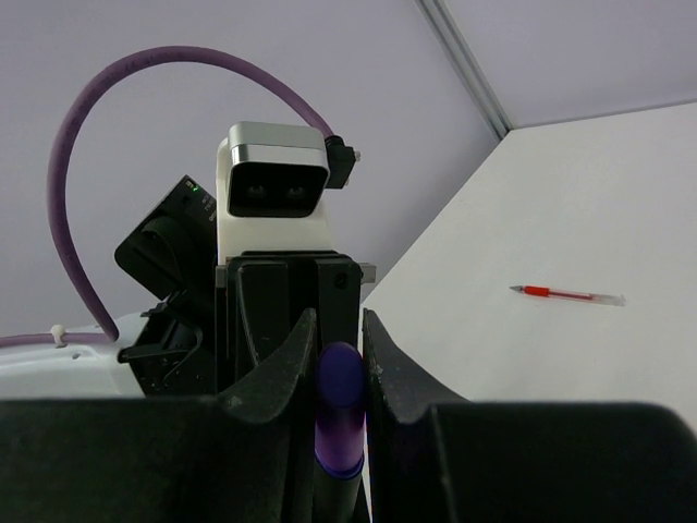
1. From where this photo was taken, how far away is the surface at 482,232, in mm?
~669 mm
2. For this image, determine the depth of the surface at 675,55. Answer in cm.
~57.8 cm
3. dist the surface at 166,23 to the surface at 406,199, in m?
~0.490 m
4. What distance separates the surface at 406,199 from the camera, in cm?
~83.0 cm
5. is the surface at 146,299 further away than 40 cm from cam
yes
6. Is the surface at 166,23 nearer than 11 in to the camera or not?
no
